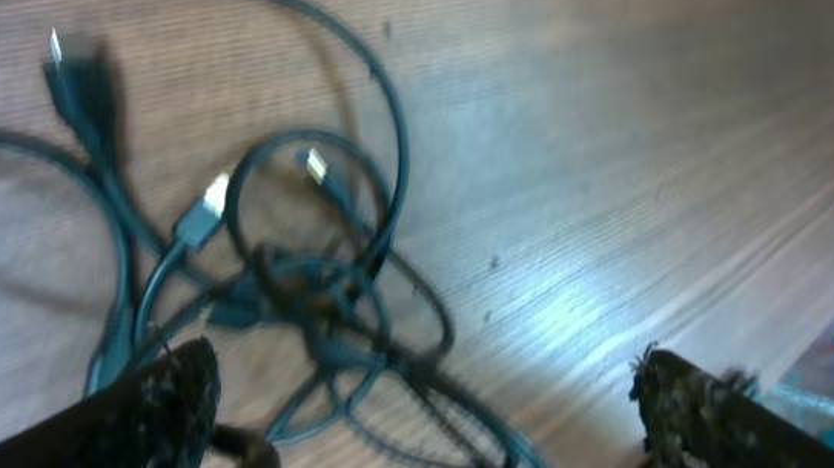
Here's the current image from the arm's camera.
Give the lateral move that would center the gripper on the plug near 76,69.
Left: 0.139 meters
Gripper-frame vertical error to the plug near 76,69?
Up: 0.031 meters
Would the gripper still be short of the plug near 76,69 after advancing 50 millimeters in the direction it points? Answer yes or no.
Yes
